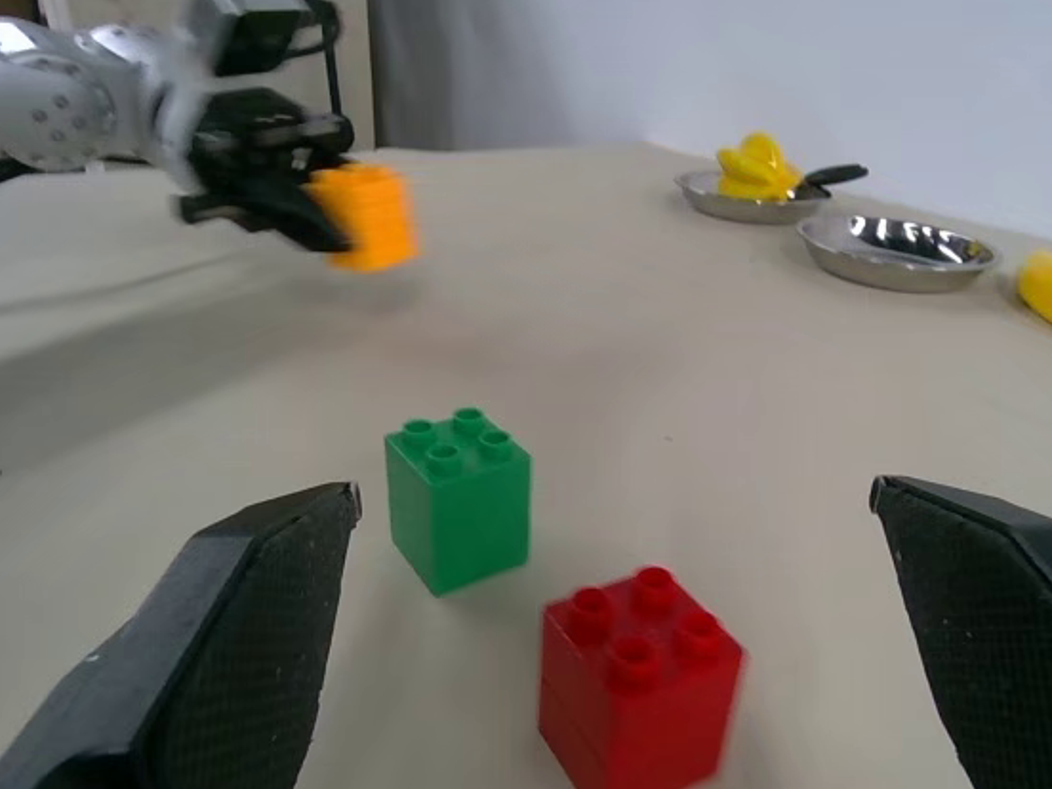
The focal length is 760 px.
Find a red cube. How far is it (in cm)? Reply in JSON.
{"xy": [641, 669], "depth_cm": 14.4}
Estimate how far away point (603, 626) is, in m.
0.157
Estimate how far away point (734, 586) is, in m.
0.231
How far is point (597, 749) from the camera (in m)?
0.153
